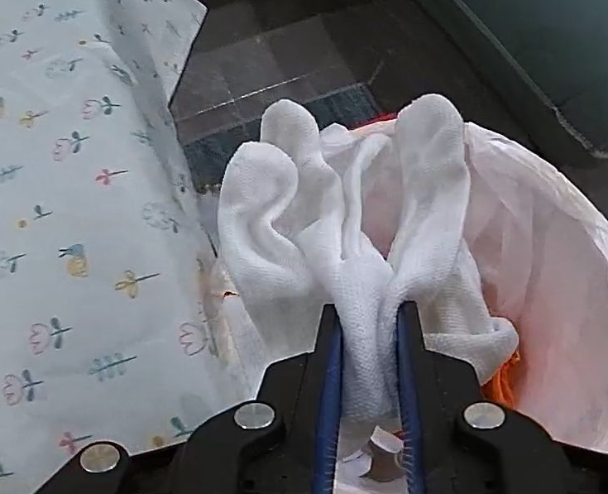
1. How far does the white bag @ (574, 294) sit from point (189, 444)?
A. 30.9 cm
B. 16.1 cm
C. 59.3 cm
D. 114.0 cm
A. 30.9 cm
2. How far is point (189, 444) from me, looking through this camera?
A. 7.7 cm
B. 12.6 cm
A. 7.7 cm
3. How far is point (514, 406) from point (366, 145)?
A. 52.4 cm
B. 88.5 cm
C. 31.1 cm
C. 31.1 cm
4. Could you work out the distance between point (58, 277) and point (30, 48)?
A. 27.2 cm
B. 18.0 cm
B. 18.0 cm
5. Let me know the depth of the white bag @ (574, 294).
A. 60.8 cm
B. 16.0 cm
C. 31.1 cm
C. 31.1 cm
